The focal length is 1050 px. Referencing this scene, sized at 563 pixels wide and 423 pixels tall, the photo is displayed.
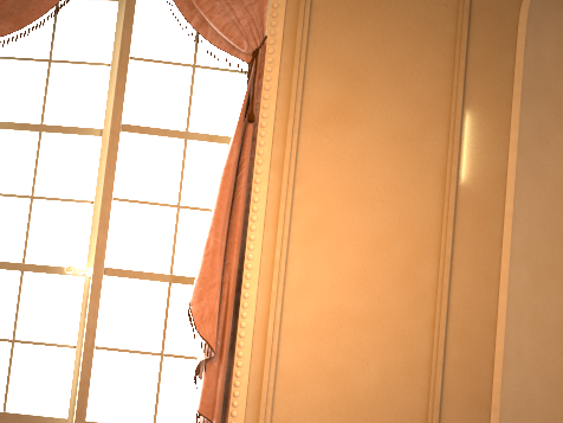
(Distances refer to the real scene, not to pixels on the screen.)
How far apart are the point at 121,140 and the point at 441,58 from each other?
138 cm

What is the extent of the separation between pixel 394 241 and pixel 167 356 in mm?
1075

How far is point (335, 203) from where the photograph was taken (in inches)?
162

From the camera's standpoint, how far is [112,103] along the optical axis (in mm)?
4597

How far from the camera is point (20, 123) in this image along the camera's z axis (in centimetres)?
461

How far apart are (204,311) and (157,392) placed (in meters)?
0.47

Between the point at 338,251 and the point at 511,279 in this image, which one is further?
the point at 338,251

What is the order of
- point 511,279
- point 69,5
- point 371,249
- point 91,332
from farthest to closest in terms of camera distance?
point 69,5, point 91,332, point 371,249, point 511,279

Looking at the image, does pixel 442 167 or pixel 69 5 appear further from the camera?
pixel 69 5

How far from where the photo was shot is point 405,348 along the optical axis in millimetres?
3874

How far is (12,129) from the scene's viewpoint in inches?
181

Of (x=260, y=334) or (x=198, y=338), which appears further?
(x=198, y=338)

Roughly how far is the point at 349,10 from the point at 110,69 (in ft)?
3.60

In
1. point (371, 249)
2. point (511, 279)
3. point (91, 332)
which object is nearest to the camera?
point (511, 279)

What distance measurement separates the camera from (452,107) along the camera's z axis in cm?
399

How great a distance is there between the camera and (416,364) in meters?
3.84

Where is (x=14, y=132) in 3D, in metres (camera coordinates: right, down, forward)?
(-1.18, -0.35, 4.62)

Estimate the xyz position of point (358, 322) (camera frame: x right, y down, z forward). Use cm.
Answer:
(29, 42, 397)

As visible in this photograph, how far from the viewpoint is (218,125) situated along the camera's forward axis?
14.9 ft

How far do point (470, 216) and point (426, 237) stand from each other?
0.18 meters

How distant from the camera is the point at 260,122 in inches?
169

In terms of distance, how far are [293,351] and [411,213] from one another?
0.69 meters

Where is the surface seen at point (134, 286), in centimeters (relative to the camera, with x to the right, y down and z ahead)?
(-62, 31, 436)
